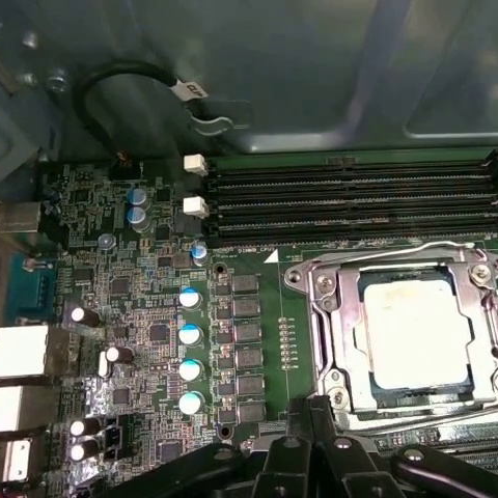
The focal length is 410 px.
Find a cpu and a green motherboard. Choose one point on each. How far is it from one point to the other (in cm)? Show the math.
Cpu: pixel (415, 327), depth ≈ 17.1 cm
Green motherboard: pixel (151, 301), depth ≈ 17.7 cm
Gap across the image ≈ 11.2 cm
Depth gap = 17.7 − 17.1 = 0.6 cm
Straight-line distance = √(gap across the image² + depth gap²) = √(11.2² + 0.6²) = 11.2 cm
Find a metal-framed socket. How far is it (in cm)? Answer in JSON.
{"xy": [316, 312], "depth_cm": 17.5}
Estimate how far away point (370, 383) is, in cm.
16.6
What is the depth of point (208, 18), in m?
0.13
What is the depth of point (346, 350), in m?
0.17
